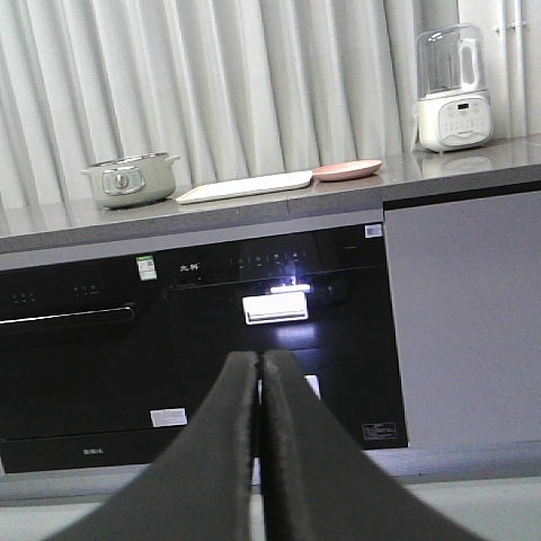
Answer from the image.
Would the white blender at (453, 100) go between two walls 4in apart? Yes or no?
No.
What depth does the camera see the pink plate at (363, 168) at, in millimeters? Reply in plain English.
The pink plate at (363, 168) appears at a camera distance of 1456mm.
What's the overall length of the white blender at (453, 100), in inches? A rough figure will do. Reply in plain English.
At its longest, the white blender at (453, 100) measures roughly 14in.
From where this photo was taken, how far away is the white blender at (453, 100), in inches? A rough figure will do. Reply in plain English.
From the viewpoint of this photo, the white blender at (453, 100) is 64in away.
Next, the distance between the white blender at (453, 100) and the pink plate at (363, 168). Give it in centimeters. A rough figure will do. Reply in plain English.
distance from the white blender at (453, 100) to the pink plate at (363, 168) is roughly 41cm
